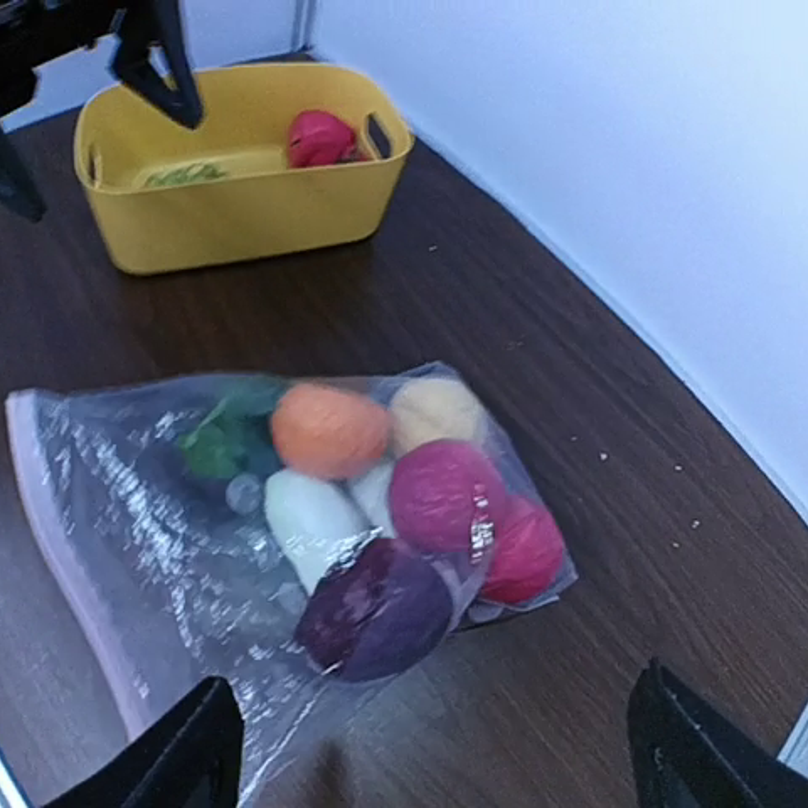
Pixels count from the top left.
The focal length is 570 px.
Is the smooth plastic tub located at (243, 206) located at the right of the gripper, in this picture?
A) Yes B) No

B) No

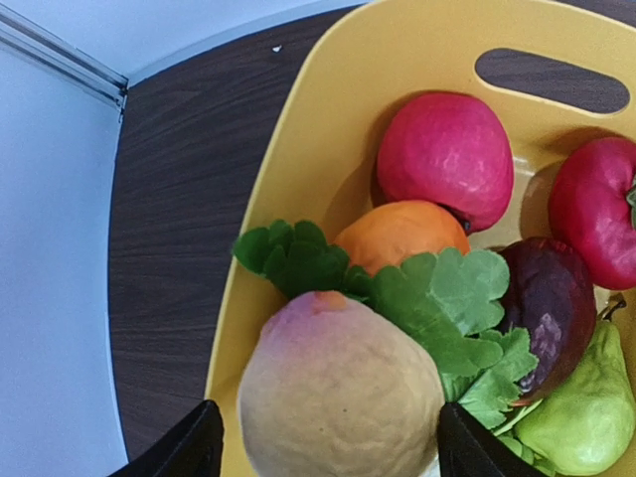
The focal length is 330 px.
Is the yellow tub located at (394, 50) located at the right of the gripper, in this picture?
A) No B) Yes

B) Yes

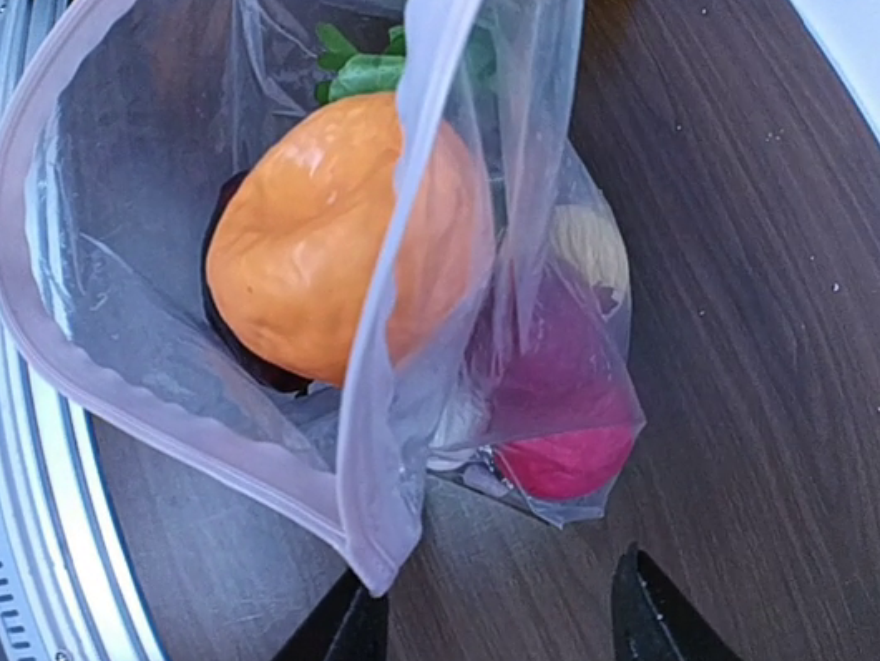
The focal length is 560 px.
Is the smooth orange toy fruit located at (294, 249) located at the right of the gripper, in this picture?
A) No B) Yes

A) No

